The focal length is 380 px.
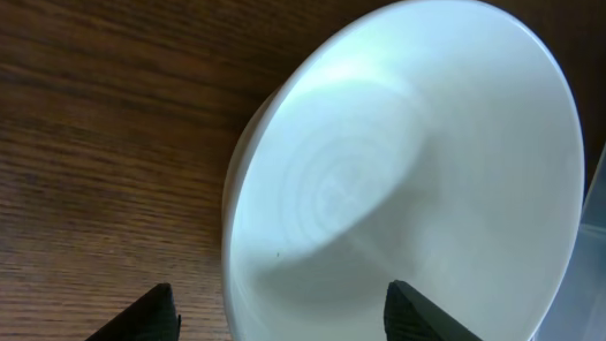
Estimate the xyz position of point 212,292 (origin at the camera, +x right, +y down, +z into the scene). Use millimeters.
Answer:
(-31, 41, 126)

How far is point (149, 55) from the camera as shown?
10.6 cm

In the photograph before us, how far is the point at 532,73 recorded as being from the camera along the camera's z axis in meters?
0.111

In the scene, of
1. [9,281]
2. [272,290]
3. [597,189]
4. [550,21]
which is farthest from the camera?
[597,189]

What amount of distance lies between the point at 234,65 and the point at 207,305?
0.265ft

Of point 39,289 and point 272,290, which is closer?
point 39,289

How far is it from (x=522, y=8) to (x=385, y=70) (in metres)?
0.089

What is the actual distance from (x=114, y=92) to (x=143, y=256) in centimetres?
5.0

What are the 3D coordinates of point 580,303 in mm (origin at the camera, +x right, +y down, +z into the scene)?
(161, 78, 224)

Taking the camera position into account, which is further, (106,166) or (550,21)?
(550,21)

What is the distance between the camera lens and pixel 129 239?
11.2 centimetres

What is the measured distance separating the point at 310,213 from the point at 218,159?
0.123 feet

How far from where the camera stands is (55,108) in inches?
3.85

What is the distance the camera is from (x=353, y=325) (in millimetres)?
139

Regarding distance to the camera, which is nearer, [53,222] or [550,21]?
[53,222]

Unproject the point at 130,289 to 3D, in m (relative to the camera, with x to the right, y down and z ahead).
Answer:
(-0.054, 0.037, 0.114)

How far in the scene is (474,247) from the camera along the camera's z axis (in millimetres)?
139

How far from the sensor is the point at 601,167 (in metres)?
0.208

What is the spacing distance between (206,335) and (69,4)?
11.1 centimetres

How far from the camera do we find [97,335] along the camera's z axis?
0.214 ft

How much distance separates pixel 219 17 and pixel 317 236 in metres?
0.080

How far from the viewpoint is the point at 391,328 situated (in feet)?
0.303

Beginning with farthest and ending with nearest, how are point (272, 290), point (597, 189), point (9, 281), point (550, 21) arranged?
point (597, 189) > point (550, 21) > point (272, 290) > point (9, 281)
